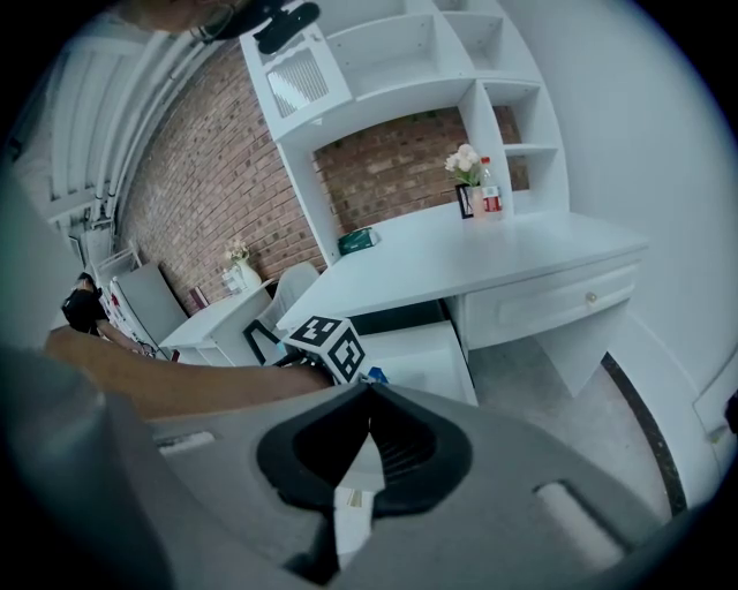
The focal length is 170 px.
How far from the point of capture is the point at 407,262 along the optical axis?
17.16 inches

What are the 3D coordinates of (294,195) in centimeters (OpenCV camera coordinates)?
(-41.3, -54.2, 82.2)

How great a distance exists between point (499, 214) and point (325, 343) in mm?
694

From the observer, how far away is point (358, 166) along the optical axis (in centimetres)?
72.3

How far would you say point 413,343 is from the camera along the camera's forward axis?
397 mm

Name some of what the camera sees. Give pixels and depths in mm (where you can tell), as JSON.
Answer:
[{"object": "white scrap", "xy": [352, 513]}, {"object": "white desk", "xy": [484, 248], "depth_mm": 354}]

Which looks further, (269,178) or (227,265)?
(227,265)

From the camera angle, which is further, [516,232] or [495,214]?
[495,214]

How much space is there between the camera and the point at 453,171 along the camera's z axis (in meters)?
0.56

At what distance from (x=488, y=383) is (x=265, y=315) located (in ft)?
4.08

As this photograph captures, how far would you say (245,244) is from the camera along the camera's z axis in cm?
90.5

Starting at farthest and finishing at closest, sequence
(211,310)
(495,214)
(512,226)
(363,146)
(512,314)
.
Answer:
(211,310) > (363,146) > (495,214) > (512,226) > (512,314)

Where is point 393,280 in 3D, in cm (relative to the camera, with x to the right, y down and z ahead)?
(5.0, -3.0, 36.5)

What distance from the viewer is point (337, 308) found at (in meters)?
0.34

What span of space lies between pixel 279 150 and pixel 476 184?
2.523 feet

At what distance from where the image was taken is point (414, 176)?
2.361 ft

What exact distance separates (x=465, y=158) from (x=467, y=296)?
1.851ft

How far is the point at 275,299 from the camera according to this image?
92.4 centimetres
